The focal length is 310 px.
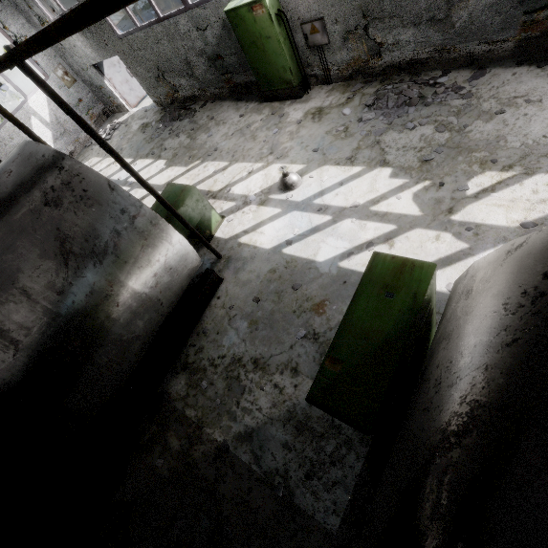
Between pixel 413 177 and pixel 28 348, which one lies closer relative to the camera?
pixel 28 348

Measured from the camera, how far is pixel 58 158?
4.35 m

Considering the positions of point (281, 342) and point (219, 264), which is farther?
point (219, 264)

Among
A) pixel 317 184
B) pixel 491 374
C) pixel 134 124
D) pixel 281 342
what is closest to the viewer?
pixel 491 374

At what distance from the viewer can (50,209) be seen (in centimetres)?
414

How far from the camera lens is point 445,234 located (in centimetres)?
511

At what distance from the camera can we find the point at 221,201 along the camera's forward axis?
820 cm

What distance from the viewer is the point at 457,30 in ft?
21.1

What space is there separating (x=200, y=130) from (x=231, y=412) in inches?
372

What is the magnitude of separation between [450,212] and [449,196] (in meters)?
0.36

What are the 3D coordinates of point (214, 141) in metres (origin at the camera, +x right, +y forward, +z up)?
(-1.92, 9.98, 4.27)

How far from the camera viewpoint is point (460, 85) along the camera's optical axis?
261 inches

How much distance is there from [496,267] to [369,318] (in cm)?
89

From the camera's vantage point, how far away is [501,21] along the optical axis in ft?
19.7

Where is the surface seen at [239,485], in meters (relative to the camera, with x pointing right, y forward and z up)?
(-0.52, 4.47, -3.16)

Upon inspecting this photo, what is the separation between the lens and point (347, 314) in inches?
97.3

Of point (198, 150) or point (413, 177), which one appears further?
point (198, 150)

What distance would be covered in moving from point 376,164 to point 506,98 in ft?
8.35

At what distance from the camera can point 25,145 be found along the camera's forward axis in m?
4.57

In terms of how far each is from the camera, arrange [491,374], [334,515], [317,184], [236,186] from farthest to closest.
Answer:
[236,186], [317,184], [334,515], [491,374]

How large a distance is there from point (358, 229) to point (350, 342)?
394 centimetres

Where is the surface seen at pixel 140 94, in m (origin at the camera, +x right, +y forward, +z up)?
(-6.52, 15.04, 8.71)

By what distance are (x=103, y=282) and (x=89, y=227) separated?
80 cm
